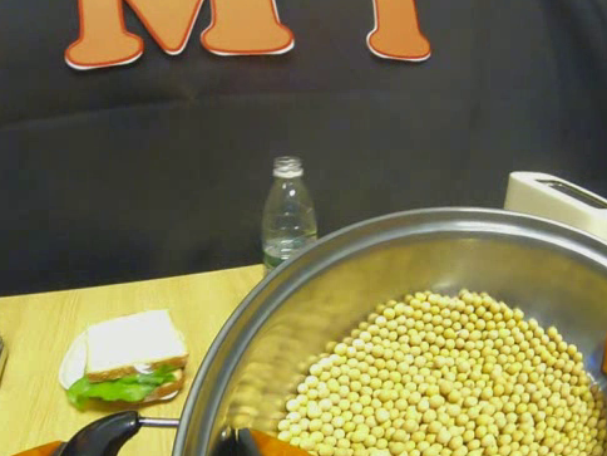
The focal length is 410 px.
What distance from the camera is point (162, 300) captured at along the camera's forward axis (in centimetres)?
52.0

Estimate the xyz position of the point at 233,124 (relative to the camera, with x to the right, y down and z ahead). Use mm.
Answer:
(-108, -197, 651)

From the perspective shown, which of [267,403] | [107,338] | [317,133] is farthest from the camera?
[317,133]

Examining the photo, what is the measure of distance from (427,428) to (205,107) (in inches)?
23.86

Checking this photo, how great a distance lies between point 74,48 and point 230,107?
0.918 feet

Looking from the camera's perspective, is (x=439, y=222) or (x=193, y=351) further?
(x=193, y=351)

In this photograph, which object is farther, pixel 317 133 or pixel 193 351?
pixel 317 133

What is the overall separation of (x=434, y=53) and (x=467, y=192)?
364mm

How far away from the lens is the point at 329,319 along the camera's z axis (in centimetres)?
19.5

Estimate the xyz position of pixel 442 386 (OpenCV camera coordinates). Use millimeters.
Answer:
(80, 88, 188)

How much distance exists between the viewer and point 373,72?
0.698 m

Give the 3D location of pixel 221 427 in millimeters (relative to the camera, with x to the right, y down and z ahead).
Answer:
(-22, 75, 117)

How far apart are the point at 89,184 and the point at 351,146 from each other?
1.588 ft

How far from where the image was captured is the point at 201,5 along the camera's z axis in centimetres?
55.3

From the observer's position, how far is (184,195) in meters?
0.683

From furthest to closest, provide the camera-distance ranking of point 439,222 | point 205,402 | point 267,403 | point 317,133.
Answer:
point 317,133 → point 439,222 → point 267,403 → point 205,402

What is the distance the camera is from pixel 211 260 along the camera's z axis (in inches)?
30.13

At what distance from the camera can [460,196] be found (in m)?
0.913

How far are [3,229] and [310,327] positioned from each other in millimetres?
671

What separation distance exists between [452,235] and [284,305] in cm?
11.1

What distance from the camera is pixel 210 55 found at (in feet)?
1.935

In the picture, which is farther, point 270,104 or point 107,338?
point 270,104

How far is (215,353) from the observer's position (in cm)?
12.9
